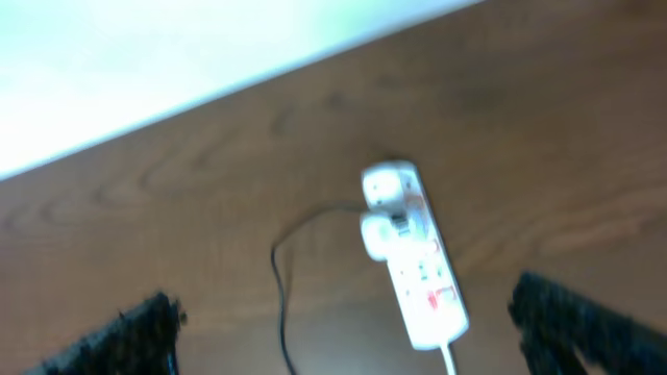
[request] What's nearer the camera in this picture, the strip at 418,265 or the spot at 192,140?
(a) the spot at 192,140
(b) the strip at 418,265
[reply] b
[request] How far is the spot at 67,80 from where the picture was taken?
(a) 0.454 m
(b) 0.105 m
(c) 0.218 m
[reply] a
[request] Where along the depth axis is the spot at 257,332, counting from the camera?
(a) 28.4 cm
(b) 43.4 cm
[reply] b
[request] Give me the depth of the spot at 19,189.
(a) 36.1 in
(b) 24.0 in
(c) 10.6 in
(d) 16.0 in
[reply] b
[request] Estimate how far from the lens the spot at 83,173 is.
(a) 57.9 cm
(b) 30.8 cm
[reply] a
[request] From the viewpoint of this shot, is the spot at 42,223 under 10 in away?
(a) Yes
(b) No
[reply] b
